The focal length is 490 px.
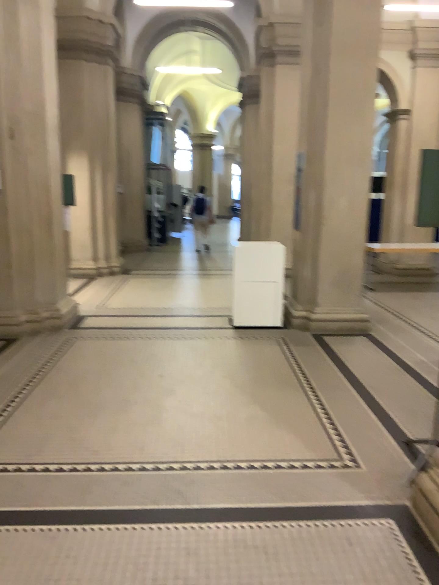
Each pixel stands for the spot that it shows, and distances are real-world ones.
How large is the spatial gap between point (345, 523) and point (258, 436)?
909mm

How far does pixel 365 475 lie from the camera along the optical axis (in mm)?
2750

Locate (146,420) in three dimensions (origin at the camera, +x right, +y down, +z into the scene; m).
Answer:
(-0.50, 0.93, 3.37)

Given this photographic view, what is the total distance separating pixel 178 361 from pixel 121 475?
6.25ft

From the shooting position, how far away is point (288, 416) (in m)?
3.47

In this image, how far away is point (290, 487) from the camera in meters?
2.64

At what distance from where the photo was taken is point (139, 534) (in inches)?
89.1

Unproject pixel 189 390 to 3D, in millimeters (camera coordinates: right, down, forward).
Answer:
(-230, 837, 3893)

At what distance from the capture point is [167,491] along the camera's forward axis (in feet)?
8.48

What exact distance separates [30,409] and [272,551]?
2.14m

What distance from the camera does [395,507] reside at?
8.05 feet

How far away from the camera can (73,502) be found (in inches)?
97.4

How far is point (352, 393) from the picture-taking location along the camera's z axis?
153 inches

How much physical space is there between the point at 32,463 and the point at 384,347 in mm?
3517

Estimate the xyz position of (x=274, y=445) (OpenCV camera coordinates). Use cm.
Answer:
(35, 100, 306)

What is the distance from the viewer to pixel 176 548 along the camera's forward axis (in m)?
2.17
